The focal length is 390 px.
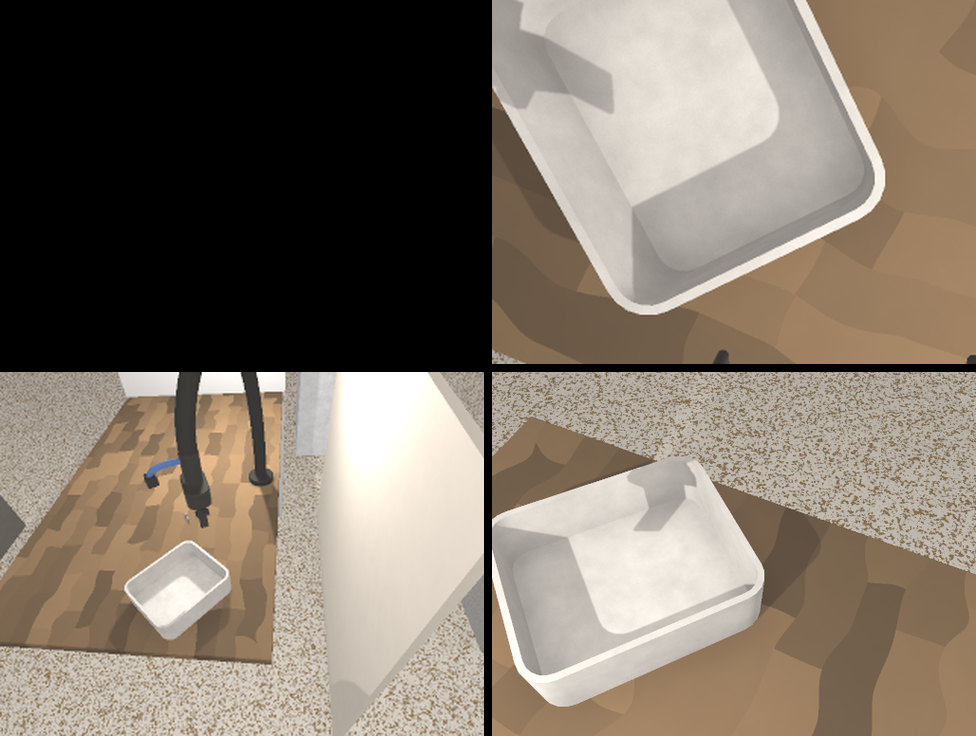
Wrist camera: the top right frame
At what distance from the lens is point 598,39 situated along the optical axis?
1.050 feet

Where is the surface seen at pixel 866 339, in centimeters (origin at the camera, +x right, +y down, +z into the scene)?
(10.7, 12.8, 30.2)

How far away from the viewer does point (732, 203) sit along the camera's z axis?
1.021 ft

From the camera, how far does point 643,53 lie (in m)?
0.313

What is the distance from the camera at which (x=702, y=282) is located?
25.7cm

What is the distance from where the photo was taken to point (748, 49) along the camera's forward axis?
0.968 ft

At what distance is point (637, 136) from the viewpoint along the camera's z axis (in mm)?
322

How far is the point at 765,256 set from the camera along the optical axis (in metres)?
0.245

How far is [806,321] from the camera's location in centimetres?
31.1

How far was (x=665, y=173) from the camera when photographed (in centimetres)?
32.0
